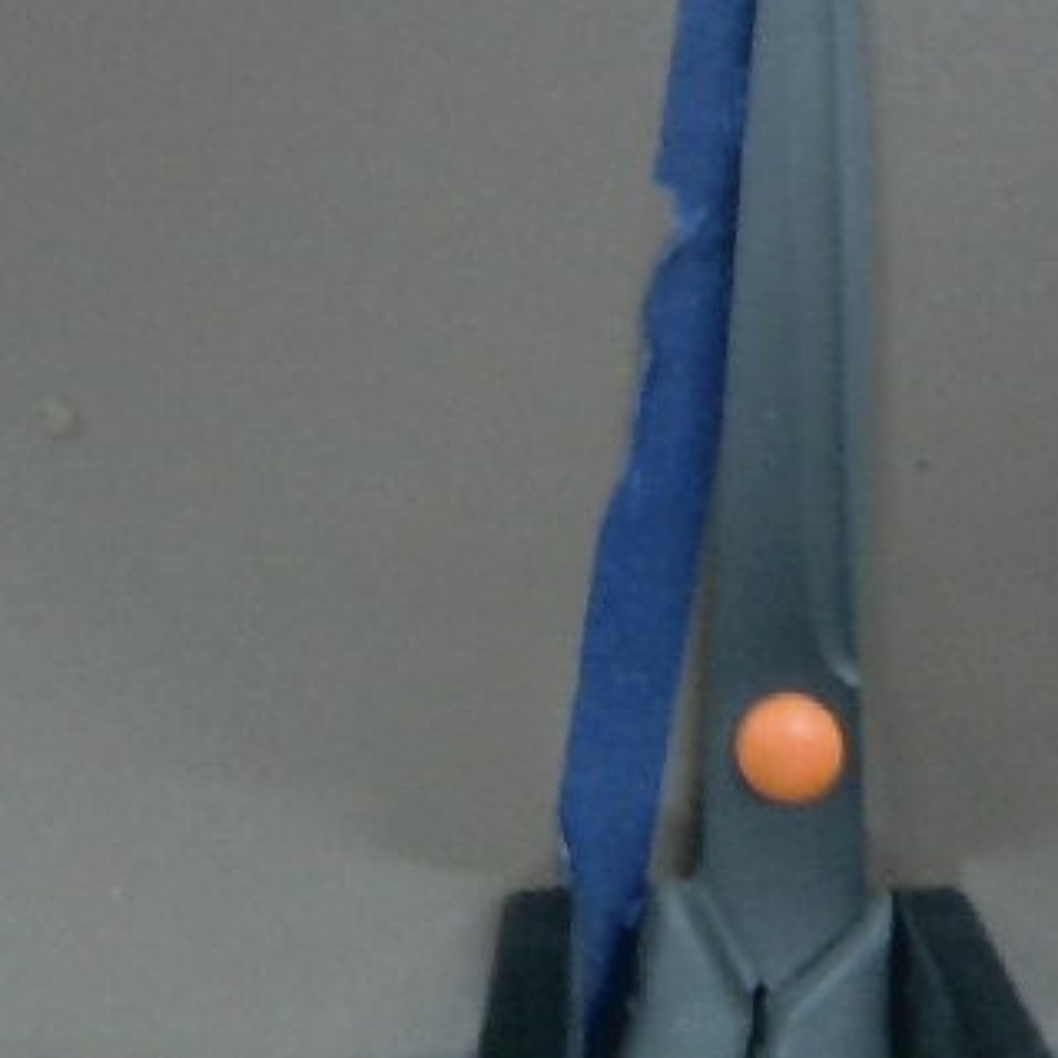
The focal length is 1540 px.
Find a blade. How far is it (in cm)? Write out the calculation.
Position in the image: (777, 863)
Edges: (724, 414), (857, 414)
Size in pixels = 857 - 724 = 133 px
Actual size ~ 1.2 cm
Depth = focal length * actual size / size in pixels = 1540 * 1.2 / 133 = 13.9 cm
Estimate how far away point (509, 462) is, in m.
0.145
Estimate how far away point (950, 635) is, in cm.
14.7
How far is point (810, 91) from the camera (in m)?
0.137
